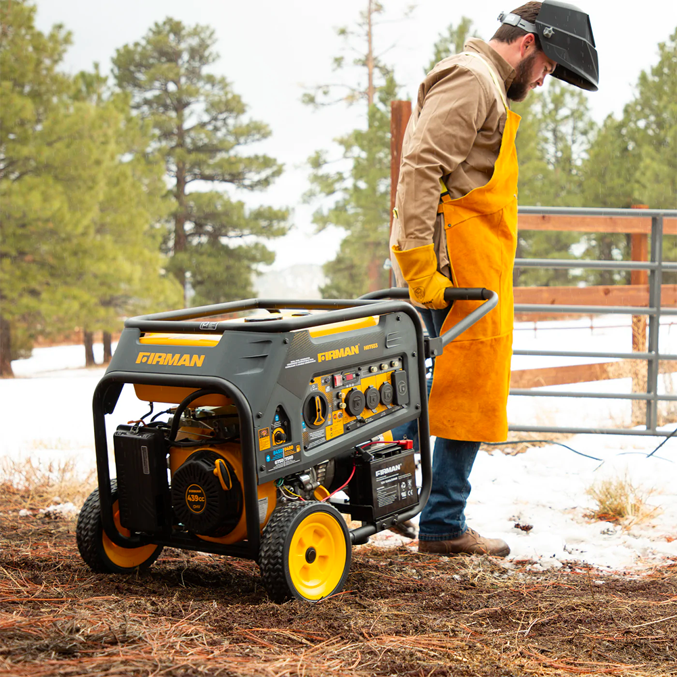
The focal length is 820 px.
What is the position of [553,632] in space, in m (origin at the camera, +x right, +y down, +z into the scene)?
(0.59, 0.81, 2.24)

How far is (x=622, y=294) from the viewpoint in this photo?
720 cm

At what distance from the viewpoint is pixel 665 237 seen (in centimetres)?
1916

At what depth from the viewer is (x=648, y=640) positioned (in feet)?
7.22

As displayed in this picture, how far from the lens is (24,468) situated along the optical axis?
4172 millimetres

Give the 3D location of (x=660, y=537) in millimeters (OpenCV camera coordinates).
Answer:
(1350, 836, 3424)

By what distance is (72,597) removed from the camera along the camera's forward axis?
7.38ft

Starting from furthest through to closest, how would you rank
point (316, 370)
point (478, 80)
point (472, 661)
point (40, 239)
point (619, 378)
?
point (40, 239), point (619, 378), point (478, 80), point (316, 370), point (472, 661)

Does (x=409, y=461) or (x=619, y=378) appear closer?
(x=409, y=461)

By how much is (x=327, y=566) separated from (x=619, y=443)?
3142mm

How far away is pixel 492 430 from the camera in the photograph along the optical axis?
118 inches

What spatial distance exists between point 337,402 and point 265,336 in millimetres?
386

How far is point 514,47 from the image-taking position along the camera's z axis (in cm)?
298

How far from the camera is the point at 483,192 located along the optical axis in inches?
113

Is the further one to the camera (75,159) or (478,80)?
(75,159)

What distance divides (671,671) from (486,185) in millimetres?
1637

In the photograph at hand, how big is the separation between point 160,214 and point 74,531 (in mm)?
15353

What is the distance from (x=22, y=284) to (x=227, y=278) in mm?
6462

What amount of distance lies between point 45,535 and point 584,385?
314 inches

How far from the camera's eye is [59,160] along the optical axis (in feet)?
47.2

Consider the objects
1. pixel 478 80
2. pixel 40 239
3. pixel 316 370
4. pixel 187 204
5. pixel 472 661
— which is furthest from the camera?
pixel 187 204

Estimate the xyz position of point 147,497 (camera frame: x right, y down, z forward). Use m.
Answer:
(-0.55, 0.46, 2.36)
